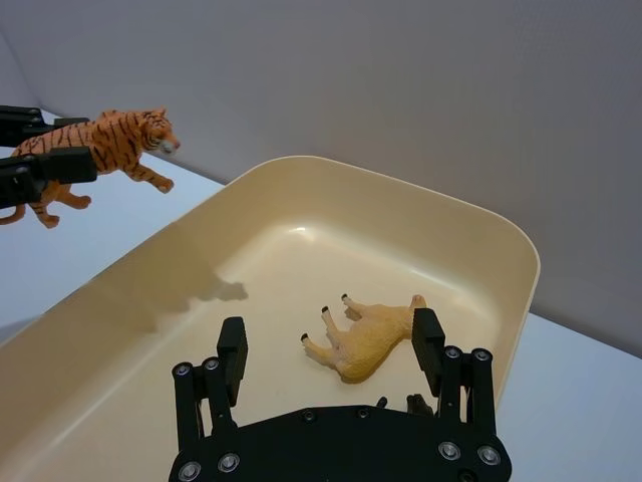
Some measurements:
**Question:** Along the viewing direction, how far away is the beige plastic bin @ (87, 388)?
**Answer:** About 28.1 centimetres

